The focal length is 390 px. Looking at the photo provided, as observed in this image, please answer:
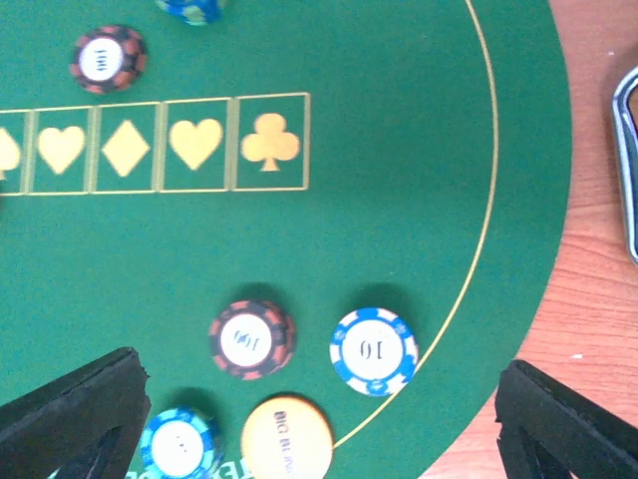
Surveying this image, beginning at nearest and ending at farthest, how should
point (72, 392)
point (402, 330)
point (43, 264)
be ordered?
point (72, 392), point (402, 330), point (43, 264)

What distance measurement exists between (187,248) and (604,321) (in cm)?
21.9

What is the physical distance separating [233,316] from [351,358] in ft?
0.209

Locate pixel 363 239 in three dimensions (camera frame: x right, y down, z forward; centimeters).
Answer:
(2.3, 0.1, 20.8)

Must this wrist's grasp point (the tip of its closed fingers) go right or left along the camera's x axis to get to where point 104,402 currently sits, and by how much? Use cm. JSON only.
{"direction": "left", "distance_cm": 4.4}

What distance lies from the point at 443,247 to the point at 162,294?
15.7cm

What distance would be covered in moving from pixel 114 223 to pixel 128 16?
0.129 metres

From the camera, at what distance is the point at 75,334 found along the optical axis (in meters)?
0.230

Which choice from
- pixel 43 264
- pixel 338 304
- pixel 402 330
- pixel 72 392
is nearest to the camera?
pixel 72 392

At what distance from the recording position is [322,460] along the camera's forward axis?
19.9cm

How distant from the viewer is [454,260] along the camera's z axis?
0.200m

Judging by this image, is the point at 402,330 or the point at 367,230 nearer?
the point at 402,330

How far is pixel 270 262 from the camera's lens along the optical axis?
0.215 metres

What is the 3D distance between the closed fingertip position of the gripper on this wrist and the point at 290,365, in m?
0.120

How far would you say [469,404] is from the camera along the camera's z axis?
193mm

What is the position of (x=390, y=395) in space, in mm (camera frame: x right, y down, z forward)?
(36, 80, 200)

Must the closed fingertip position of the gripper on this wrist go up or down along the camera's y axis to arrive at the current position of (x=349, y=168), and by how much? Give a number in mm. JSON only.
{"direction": "up", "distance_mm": 72}

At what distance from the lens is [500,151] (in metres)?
0.200

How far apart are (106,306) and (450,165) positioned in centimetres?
21.0

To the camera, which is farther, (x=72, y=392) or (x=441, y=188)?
(x=441, y=188)

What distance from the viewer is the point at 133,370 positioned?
0.089 m

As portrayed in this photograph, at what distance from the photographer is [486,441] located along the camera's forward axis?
7.59 inches

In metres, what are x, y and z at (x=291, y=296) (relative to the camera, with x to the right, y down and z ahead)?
(-0.015, 0.031, 0.211)

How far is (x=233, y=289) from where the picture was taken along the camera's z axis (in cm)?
21.7

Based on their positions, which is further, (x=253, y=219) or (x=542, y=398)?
(x=253, y=219)

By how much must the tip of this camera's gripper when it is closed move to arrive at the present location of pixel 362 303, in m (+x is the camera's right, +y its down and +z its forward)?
(0.021, 0.000, 0.110)

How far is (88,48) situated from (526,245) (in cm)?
27.2
